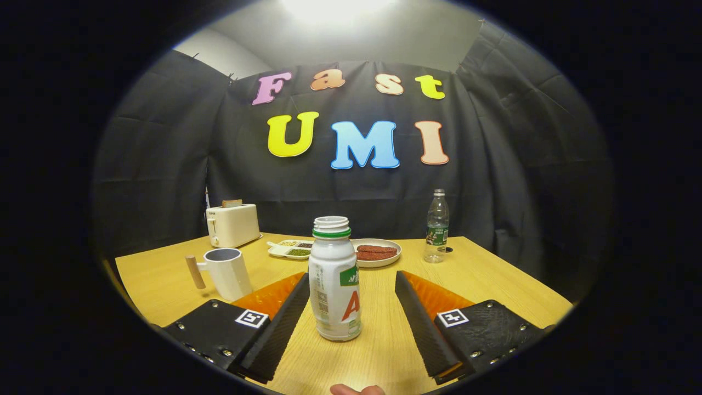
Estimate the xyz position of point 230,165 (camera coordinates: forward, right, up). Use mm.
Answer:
(954, -826, 293)

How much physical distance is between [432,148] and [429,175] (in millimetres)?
178

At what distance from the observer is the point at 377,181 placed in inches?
35.76

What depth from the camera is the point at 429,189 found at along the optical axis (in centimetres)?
89.1

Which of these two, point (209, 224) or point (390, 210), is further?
point (390, 210)

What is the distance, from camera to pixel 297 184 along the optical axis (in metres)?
0.933

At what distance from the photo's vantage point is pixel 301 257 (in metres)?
0.486

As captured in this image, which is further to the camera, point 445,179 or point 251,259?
point 445,179

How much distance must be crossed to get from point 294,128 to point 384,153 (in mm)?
552

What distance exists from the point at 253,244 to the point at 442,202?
696mm

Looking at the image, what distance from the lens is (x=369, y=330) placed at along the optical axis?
0.203m

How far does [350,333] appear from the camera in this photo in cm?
17.1

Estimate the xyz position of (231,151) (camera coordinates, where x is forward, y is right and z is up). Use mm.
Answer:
(950, -835, 413)

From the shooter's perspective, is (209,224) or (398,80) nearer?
(209,224)

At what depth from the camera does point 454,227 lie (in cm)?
87.9

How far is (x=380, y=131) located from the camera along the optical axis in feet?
2.949

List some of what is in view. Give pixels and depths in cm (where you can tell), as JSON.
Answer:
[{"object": "cup", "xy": [227, 271], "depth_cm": 22.5}, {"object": "table", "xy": [493, 274], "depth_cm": 31.4}, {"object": "water bottle", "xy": [436, 227]}]

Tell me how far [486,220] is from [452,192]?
0.264 metres
